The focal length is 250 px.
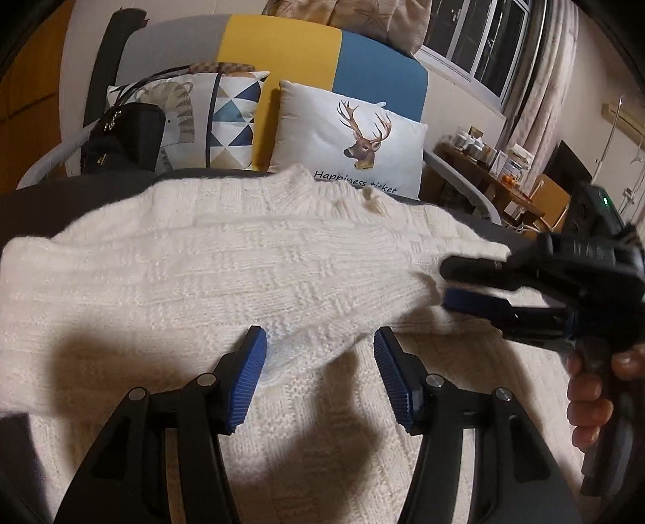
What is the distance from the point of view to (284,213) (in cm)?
20.6

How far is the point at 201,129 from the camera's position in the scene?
0.512 m

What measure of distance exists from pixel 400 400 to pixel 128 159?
0.637 meters

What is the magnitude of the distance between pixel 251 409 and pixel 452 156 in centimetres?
145.3

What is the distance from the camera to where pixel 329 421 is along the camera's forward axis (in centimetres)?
9.9

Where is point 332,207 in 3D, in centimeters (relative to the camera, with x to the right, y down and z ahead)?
(1.4, -6.0, 23.3)

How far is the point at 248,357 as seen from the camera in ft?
0.296

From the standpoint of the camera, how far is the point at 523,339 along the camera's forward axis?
14.6 centimetres

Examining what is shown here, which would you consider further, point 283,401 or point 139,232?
point 139,232

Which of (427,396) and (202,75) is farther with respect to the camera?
(202,75)

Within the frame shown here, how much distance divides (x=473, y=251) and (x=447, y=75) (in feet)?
4.050

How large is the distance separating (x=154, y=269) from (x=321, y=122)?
621mm

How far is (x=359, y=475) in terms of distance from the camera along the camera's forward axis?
0.082 meters

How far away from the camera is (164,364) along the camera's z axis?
3.79 inches

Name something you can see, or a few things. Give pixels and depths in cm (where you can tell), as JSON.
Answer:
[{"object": "black bag", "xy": [121, 137]}, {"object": "triangle-pattern pillow", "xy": [230, 117], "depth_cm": 52.4}, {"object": "deer-print pillow", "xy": [355, 141], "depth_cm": 63.0}, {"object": "cluttered side table", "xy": [489, 179], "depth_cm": 86.6}, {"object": "cream knitted sweater", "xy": [250, 262], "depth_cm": 15.7}, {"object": "dark grey seat", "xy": [476, 220], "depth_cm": 37.2}]

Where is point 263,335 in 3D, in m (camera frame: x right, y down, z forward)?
(-0.026, 0.031, 0.112)

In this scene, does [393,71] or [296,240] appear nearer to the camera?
[296,240]

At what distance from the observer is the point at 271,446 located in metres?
0.085
